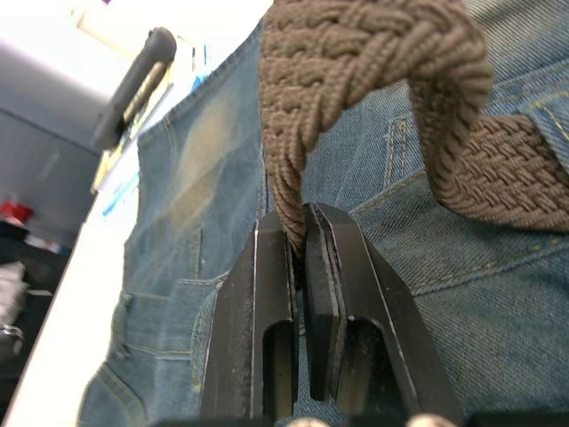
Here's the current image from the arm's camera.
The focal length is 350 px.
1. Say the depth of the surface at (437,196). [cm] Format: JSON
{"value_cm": 9.5}
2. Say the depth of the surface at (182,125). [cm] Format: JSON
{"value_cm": 41.2}
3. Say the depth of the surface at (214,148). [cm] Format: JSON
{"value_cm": 30.9}
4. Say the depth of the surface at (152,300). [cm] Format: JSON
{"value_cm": 27.5}
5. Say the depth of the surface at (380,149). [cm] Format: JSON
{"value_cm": 14.6}
